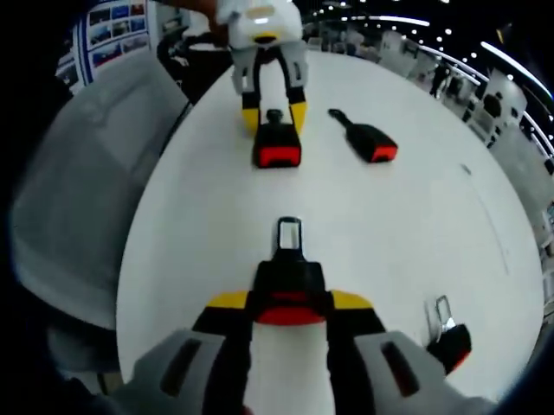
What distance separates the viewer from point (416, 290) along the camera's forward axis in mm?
129

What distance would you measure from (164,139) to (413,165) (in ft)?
1.409

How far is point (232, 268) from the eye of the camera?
0.469 feet

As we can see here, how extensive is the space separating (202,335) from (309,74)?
0.668 meters

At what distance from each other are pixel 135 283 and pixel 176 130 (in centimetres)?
28.2

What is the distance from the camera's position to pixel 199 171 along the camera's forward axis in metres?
0.205

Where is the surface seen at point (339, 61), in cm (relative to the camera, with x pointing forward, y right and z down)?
(76.4, 33.3, -87.8)

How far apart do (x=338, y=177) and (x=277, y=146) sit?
0.077 metres

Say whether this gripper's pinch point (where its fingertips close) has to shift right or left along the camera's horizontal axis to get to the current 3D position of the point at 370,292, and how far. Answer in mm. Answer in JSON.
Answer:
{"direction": "right", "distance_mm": 70}

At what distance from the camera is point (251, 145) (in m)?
0.232

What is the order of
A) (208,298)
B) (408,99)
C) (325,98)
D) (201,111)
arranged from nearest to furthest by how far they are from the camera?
(208,298), (201,111), (325,98), (408,99)

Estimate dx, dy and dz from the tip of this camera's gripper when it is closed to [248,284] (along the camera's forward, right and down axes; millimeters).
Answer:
(10, -31, -4)

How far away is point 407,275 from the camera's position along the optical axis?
13.8 cm

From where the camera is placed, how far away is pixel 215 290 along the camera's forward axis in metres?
0.131

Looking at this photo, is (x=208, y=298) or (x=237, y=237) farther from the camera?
(x=237, y=237)

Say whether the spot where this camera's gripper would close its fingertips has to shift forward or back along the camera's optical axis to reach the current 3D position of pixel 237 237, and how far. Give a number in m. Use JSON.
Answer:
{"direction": "forward", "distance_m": 0.034}

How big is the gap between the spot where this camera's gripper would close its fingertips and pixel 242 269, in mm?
43

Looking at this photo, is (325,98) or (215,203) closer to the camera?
(215,203)

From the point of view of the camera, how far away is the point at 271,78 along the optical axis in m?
0.433

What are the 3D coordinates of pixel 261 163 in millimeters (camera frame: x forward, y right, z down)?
(198, -23, -53)

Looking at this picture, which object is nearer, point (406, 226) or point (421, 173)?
point (406, 226)

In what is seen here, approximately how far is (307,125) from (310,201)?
151 millimetres

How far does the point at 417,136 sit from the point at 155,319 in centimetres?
50.8

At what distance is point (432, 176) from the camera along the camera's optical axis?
21.8cm

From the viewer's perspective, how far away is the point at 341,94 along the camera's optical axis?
1.218 feet

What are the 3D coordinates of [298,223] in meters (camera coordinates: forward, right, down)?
(0.163, 0.014, 0.010)

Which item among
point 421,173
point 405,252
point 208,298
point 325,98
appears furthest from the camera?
point 325,98
